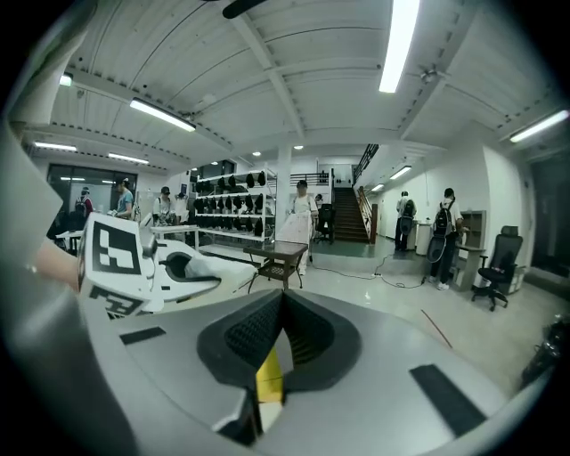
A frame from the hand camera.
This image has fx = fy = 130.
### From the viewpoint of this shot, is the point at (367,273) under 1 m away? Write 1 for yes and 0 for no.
0

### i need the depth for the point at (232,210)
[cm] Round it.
~257 cm

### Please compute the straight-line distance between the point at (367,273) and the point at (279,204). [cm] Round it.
~219 cm

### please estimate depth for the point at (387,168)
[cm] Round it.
~349 cm

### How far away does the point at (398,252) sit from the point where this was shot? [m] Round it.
~2.62 m

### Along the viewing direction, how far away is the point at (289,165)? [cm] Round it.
~264 cm

